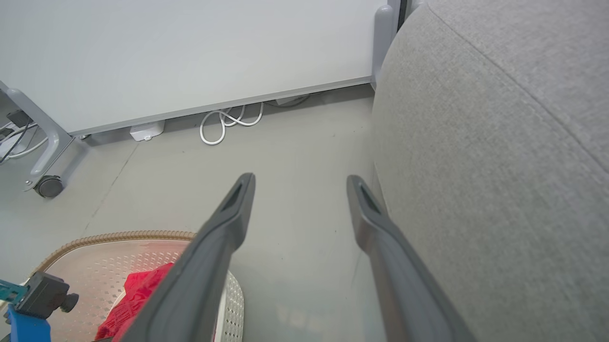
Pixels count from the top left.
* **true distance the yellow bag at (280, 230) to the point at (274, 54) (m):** Not in frame
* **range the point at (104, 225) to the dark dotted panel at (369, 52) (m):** Not visible
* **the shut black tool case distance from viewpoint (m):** Shut black tool case not visible
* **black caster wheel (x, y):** (47, 185)
